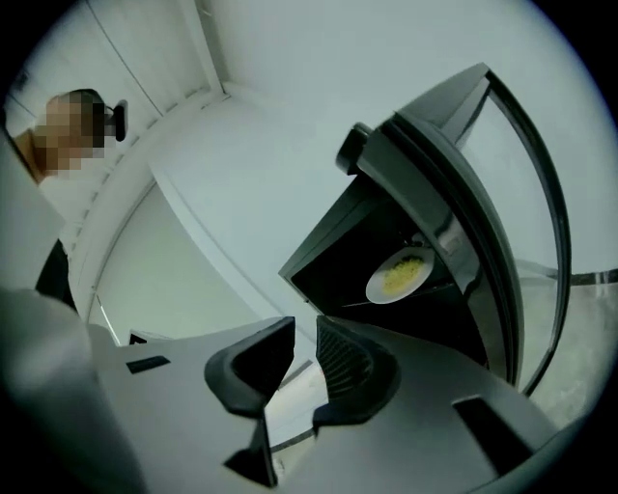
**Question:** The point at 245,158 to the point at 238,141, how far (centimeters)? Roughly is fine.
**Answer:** 20 cm

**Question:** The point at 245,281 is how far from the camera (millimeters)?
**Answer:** 755 mm

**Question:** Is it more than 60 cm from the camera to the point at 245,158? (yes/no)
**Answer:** yes

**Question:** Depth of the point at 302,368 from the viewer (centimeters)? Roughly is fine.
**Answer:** 83 cm

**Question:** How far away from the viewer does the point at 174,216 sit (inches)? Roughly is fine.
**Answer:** 35 in

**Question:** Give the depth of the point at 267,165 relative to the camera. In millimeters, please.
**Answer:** 852 mm

